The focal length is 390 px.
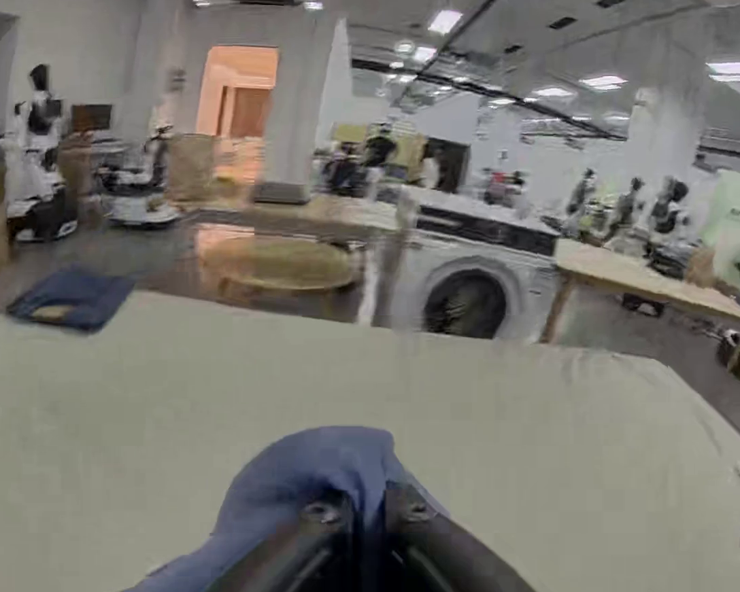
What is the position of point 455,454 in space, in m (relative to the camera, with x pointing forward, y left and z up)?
(0.589, -0.141, -0.258)

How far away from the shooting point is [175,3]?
4.147 meters

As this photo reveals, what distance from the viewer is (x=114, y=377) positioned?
0.577 m

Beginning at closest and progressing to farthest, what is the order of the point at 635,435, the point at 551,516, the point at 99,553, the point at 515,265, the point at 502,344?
the point at 99,553 → the point at 551,516 → the point at 635,435 → the point at 502,344 → the point at 515,265

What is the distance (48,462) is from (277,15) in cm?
657.1

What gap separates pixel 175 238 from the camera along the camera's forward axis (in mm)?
3206

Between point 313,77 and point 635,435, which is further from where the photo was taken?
point 313,77

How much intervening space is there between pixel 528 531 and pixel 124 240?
3.566 metres

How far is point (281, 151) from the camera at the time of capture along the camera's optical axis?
227.78 inches

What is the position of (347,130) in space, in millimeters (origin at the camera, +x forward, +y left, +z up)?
(7162, 422, 3240)

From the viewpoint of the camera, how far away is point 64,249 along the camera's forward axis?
2.533 meters

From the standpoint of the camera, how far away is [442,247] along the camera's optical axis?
1.346 m

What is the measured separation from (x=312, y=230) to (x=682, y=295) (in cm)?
176.5

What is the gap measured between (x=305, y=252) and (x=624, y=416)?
5.124ft

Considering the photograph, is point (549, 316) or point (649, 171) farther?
point (649, 171)

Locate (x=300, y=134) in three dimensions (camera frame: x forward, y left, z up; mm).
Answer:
(5735, 1086, 2564)

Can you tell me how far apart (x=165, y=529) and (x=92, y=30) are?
6.118 metres

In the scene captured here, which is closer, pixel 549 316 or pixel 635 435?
pixel 635 435

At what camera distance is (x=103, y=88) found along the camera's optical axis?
413.1cm

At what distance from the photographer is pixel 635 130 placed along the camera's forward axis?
5.327m

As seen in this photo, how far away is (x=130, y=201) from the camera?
3.141 meters

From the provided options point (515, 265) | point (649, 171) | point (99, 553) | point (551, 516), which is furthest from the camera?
point (649, 171)

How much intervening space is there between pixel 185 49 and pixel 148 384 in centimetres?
639.1
